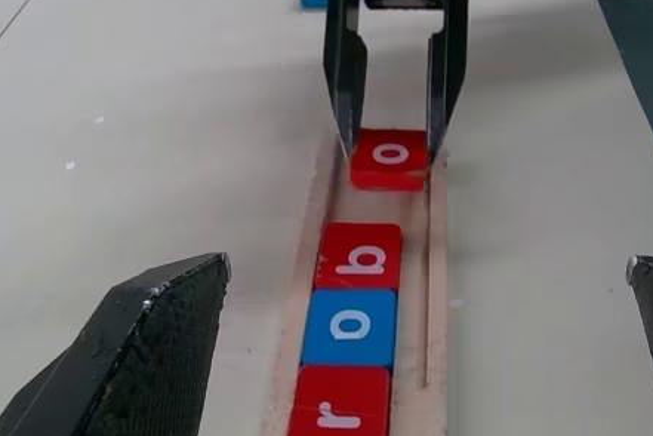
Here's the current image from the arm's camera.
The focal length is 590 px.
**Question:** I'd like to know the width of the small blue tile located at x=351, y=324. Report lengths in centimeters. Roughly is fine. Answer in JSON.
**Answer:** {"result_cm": 3}

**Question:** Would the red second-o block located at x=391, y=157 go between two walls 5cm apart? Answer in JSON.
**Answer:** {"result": true}

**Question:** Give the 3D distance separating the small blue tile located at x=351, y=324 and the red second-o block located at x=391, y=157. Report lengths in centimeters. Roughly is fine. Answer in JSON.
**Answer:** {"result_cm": 7}

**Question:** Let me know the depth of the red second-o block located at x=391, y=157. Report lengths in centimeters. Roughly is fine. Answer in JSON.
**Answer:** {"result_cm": 23}

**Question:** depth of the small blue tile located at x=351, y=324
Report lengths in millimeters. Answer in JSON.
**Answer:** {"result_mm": 204}

